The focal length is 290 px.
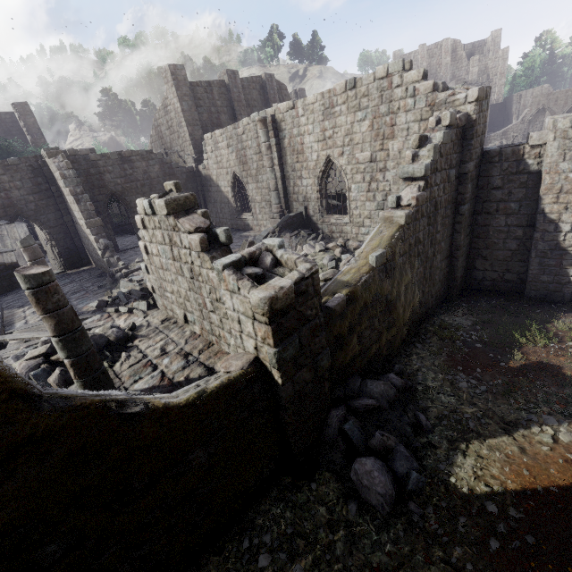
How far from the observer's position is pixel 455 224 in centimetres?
1099

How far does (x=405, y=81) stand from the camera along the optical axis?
416 inches

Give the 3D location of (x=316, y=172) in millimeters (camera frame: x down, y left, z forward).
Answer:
(-5970, -1616, 14984)

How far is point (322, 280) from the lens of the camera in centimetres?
1062

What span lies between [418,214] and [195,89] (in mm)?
22036

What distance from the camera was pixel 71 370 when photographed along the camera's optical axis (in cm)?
575

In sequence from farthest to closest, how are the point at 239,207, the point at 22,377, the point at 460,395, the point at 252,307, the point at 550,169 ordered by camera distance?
the point at 239,207, the point at 550,169, the point at 460,395, the point at 252,307, the point at 22,377

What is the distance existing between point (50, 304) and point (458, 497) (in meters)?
8.42

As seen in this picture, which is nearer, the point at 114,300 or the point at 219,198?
the point at 114,300

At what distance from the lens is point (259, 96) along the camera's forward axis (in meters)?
26.6

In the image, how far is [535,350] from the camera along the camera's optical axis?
28.5 ft

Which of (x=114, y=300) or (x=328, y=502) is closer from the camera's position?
(x=328, y=502)

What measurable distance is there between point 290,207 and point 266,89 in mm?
16464

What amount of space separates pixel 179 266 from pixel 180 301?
4.86 feet

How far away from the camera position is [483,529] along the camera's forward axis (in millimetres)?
4922

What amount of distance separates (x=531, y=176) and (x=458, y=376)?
7687mm

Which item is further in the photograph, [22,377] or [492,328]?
[492,328]

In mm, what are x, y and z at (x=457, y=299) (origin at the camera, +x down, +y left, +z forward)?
(573, -7083, 11836)

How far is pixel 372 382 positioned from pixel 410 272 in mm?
3836

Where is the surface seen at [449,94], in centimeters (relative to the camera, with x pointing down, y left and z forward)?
(-645, -548, 962)

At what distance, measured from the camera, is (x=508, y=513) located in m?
4.99

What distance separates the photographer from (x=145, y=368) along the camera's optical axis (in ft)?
24.7

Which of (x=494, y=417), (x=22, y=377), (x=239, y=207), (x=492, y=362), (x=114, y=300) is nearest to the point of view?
(x=22, y=377)
